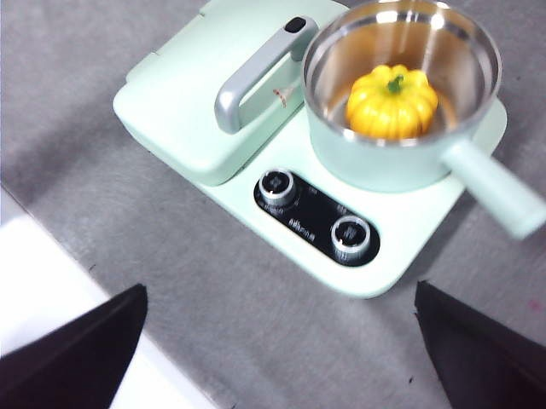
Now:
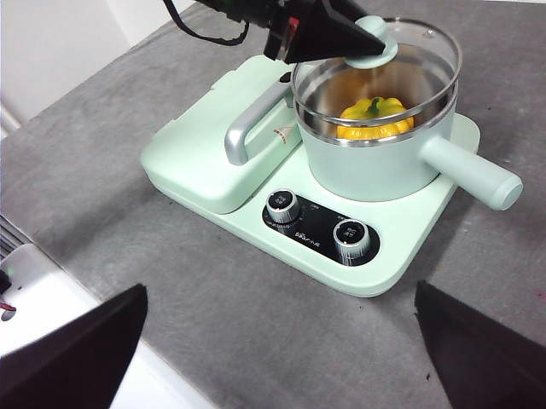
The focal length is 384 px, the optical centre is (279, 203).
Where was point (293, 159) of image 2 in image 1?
[292, 125]
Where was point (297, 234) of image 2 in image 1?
[291, 221]
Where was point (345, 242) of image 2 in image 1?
[343, 242]
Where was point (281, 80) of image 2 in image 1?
[286, 28]
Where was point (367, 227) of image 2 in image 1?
[369, 227]
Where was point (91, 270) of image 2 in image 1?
[64, 223]
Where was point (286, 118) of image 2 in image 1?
[289, 75]
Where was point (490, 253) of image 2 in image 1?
[490, 255]
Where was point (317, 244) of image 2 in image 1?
[312, 237]
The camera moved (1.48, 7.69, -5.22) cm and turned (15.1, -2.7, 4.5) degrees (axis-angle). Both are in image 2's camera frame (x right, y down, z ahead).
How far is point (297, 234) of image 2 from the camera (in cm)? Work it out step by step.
Match in image 1: (291, 221)
Lens distortion: small
Corrected for the turn = (291, 221) rotated by (-15.1, 2.7, -4.5) degrees = (316, 324)
Shift in y = 324 - 234 = 90 px
Pixels from centre = 324 - 203 = 121 px
Depth = (focal length * move down - pixels from centre * move ahead) / shift = (384 * 7.69 - 121 * (-5.22)) / 90 = (2952.96 - (-631.62)) / 90 = 3584.58 / 90 = 39.8 cm
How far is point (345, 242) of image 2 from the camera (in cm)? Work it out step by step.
Match in image 1: (343, 242)
Lens distortion: small
Corrected for the turn = (343, 242) rotated by (-15.1, 2.7, -4.5) degrees = (374, 344)
Shift in y = 344 - 242 = 102 px
Pixels from centre = 344 - 203 = 141 px
Depth = (focal length * move down - pixels from centre * move ahead) / shift = (384 * 7.69 - 141 * (-5.22)) / 102 = (2952.96 - (-736.02)) / 102 = 3688.98 / 102 = 36.2 cm
